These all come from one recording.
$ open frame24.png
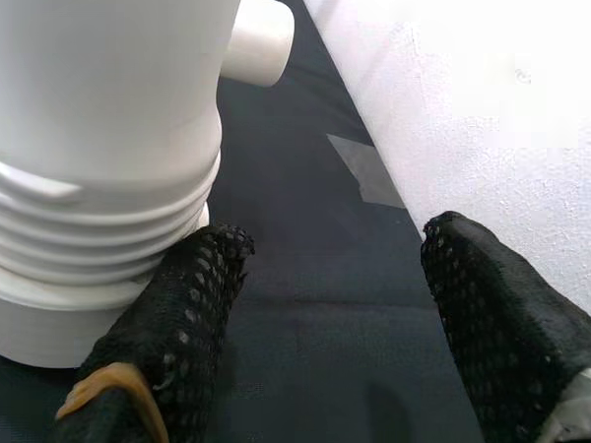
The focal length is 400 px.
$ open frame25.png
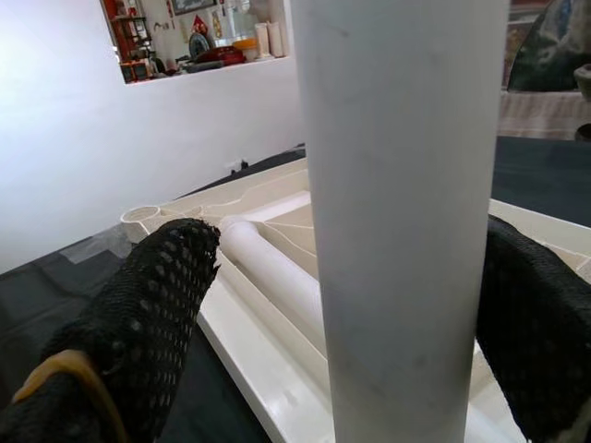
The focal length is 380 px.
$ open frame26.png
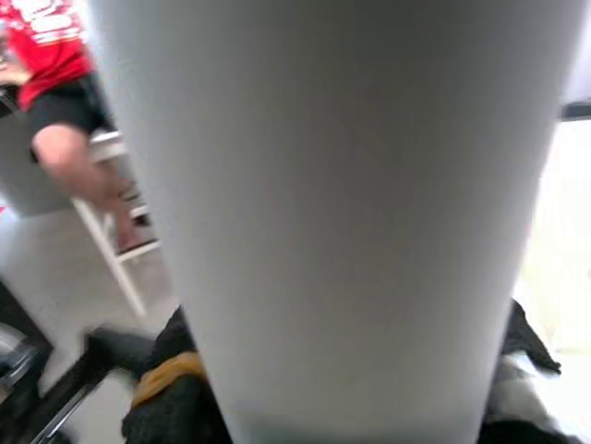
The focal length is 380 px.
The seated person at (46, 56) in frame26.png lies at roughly 942 mm from the camera.
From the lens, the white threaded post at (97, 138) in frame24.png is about 58 mm away.
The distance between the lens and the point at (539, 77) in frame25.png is 887 mm.
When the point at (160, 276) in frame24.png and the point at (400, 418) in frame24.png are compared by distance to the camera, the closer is the point at (160, 276) in frame24.png.
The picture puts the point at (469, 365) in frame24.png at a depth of 72 mm.
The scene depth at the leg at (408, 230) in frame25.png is 61 mm.
